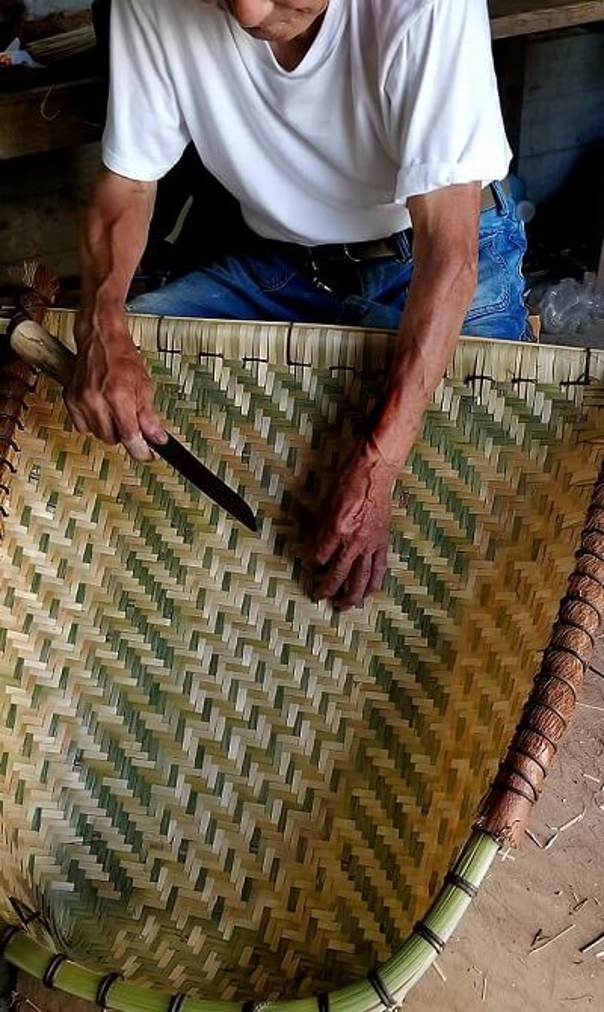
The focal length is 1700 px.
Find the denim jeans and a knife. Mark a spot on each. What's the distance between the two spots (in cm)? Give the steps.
Denim jeans: pixel (367, 292), depth ~ 192.1 cm
Knife: pixel (169, 450), depth ~ 174.9 cm
Difference across the image ~ 28.0 cm
Depth difference = 192.1 - 174.9 = 17.2 cm
Straight-line distance = sqrt(difference across the image**2 + depth difference**2) = sqrt(28.0**2 + 17.2**2) = 32.9 cm
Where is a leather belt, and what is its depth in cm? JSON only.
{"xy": [384, 243], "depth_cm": 188.4}
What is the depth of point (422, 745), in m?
1.770
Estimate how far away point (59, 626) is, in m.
1.868
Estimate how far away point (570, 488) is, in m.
1.729
